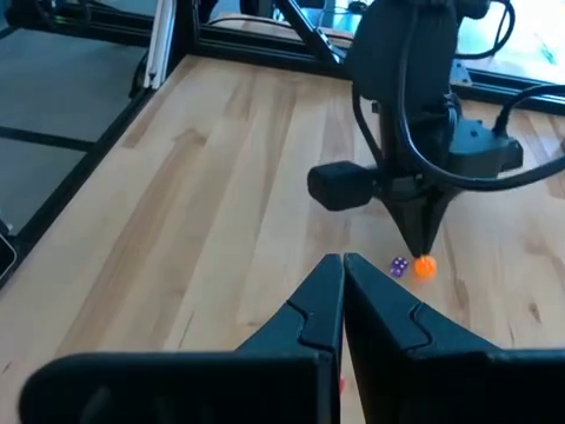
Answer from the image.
**distance from camera to the spot at (477, 183)?
A. 11.9 cm
B. 24.5 cm
C. 35.2 cm
D. 17.1 cm**
B.

**Give me the range from the camera to the spot at (318, 214).
A. 25.1 cm
B. 10.2 cm
C. 16.0 cm
D. 39.2 cm**
D.

**Need depth of the spot at (75, 67) from the camera.
A. 354.4 cm
B. 563.3 cm
C. 222.9 cm
D. 895.4 cm**
C.

**What's farther from the viewpoint: the spot at (405, 146) or the spot at (403, 167)?
A. the spot at (403, 167)
B. the spot at (405, 146)**
A.

**For the spot at (387, 120) and the spot at (546, 244), whose distance to the camera is larger?
A. the spot at (387, 120)
B. the spot at (546, 244)**
B.

